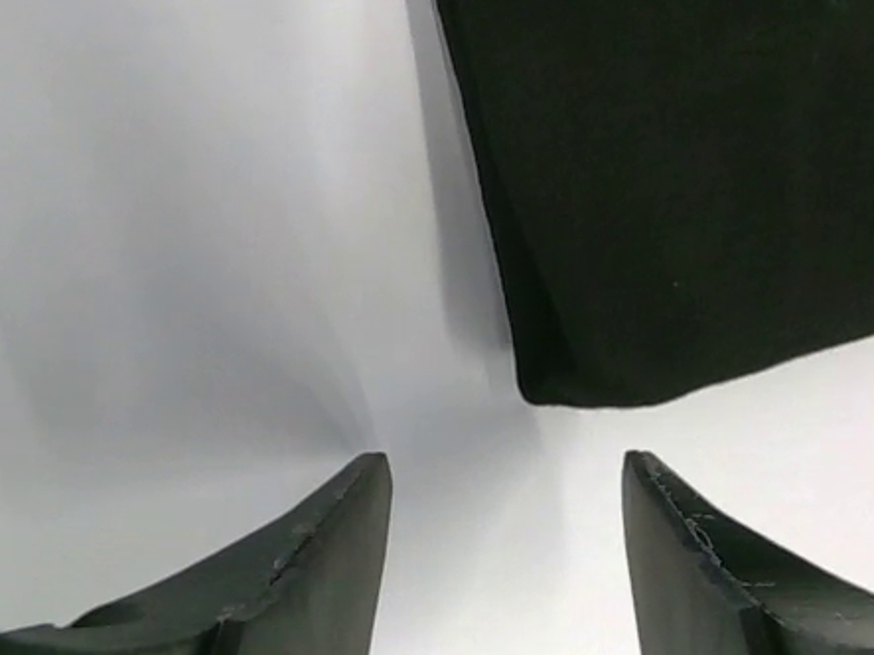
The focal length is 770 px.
Input: The black fabric seen at (778, 129), left or right of the fingertips, and how much (mm)? No need to be exact. Reply in plain English.
Output: Best guess: 62 mm right.
Input: Does the TCP fall short of the black fabric seen at (778, 129) after 50 mm along its heading? Write 1 for yes and 0 for no.
Output: 1
